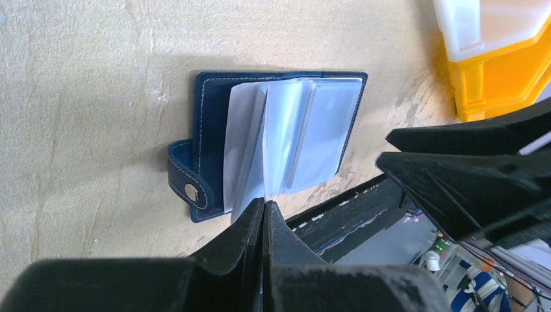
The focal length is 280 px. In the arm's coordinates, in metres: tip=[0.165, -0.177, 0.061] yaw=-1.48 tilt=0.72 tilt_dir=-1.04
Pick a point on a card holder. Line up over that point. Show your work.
Card holder: at (195, 154)
Where the gripper would land: (222, 167)
Error right in the image: about -0.015 m
Error up in the image: about 0.013 m
Image right, in the arm's axes = (cos(yaw), sin(yaw)) = (cos(-1.48), sin(-1.48)) = (0.091, -0.996)
Image up, in the arm's axes = (-sin(yaw), cos(yaw)) = (0.996, 0.091)
Move = error right * image right + error up * image up = -0.015 * (0.091, -0.996) + 0.013 * (0.996, 0.091) = (0.012, 0.016) m
Goal = tip + move = (0.165, -0.177) + (0.012, 0.016) = (0.177, -0.161) m
Distance to move = sqrt(0.012^2 + 0.016^2) = 0.02000 m
Lined up to begin with (within 0.02 m)? 0.02000 >= 0.02, so no
